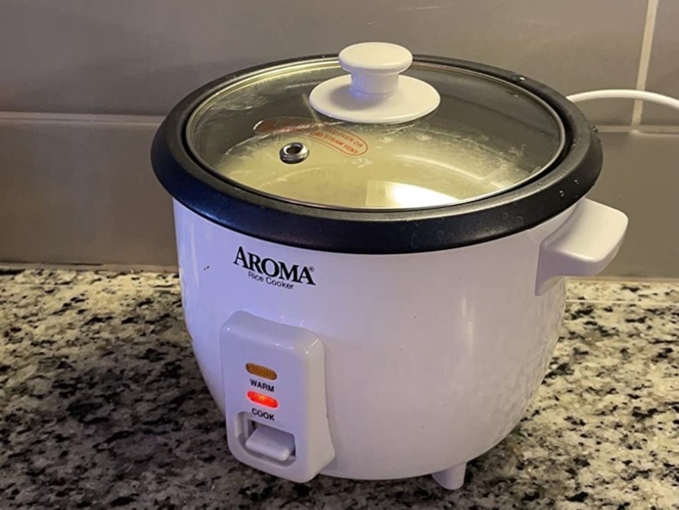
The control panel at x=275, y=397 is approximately 4.9 cm in width.
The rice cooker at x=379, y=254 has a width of 22.5 cm.
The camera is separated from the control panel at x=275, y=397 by 63.5 cm.
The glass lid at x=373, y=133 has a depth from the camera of 66.8 cm.
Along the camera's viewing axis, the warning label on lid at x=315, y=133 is 67.1 cm out.
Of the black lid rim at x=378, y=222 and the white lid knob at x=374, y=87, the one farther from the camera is the white lid knob.
